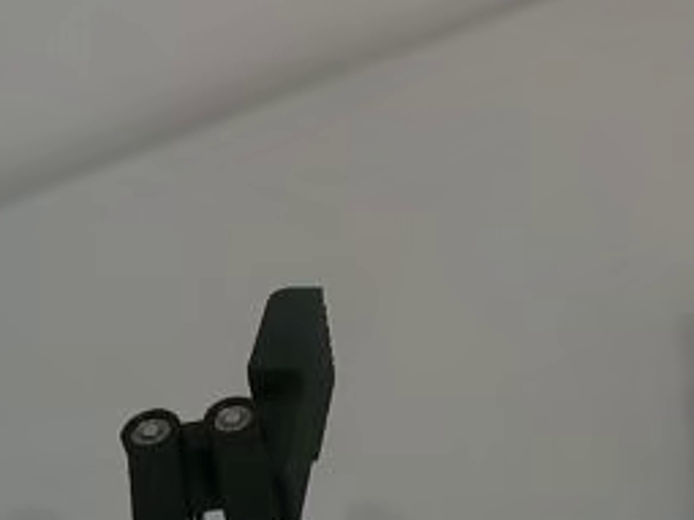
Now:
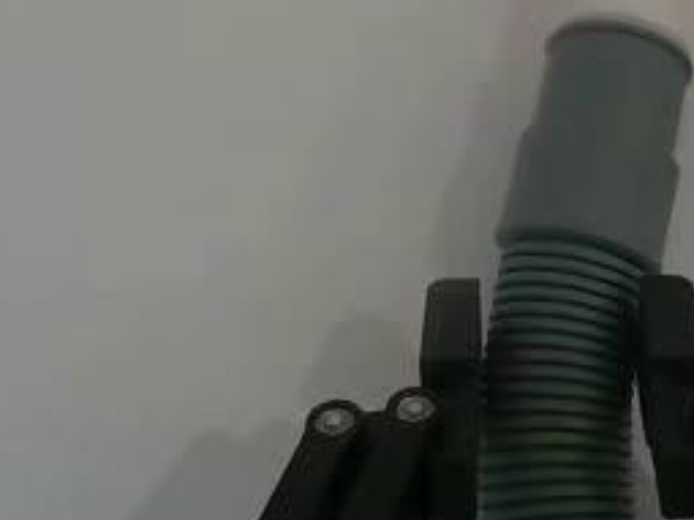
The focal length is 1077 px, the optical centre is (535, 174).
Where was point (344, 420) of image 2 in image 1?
on the gripper
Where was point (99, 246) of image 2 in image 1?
[509, 464]
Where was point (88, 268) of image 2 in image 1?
[501, 476]
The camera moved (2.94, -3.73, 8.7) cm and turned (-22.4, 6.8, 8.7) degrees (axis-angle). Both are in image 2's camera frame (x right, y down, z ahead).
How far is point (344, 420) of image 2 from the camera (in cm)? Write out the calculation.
Match in image 1: it moves with the camera, so can't triangulate
Depth by eye ≈ 13.1 cm
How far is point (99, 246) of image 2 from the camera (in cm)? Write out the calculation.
Match in image 1: (509, 464)
Lens distortion: small
Without the rotation = (509, 464) rotated by (22.4, -6.8, -8.7) degrees = (393, 48)
Disparity in x = 393 - 99 = 294 px
Pixels from centre = 393 - 535 = -142 px
Depth = (focal length · move right - pixels from centre · move ahead) / disparity = (1077 · 2.94 - (-142) · 8.7) / 294 = (3166.38 - (-1235.4)) / 294 = 4401.78 / 294 = 15.0 cm
